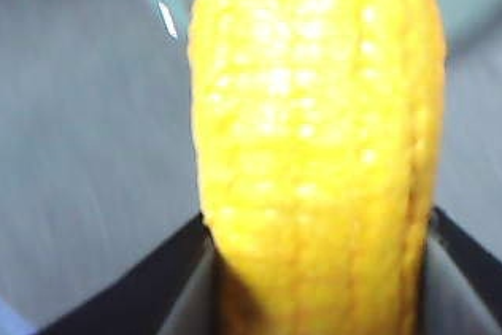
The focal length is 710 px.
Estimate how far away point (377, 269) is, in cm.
10.6
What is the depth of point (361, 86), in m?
0.102
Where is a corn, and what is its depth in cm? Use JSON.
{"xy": [313, 183], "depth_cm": 10.2}
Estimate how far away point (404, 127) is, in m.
0.104
